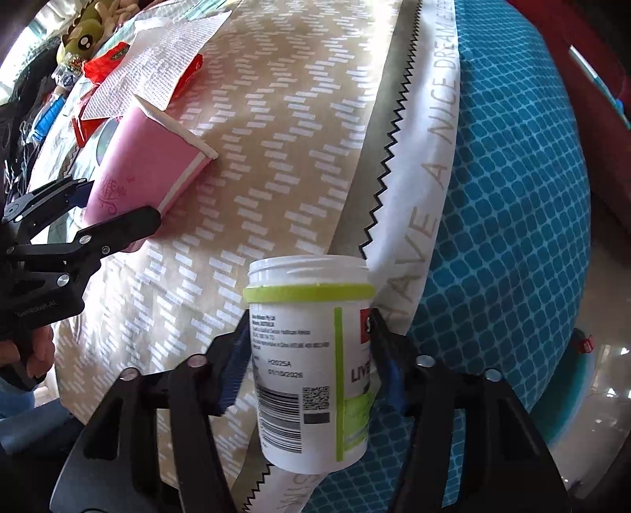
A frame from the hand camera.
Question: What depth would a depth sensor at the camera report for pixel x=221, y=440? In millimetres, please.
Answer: 123 mm, roughly.

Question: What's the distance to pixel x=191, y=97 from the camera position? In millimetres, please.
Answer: Maybe 159 mm.

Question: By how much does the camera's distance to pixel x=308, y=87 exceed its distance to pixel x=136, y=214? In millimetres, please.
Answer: 34 mm.

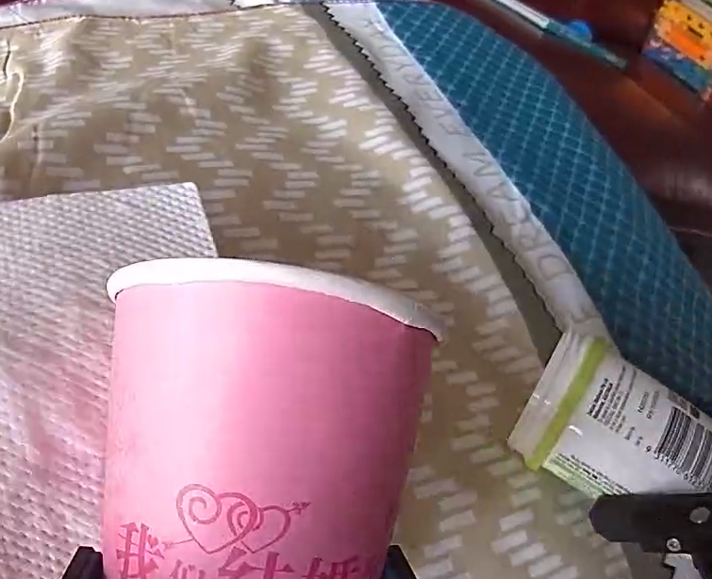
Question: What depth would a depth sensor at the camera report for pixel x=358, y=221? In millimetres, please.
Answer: 273 mm, roughly.

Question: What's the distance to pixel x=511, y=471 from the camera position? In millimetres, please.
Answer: Maybe 213 mm.

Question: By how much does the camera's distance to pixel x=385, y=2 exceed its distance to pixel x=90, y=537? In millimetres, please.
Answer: 320 mm.

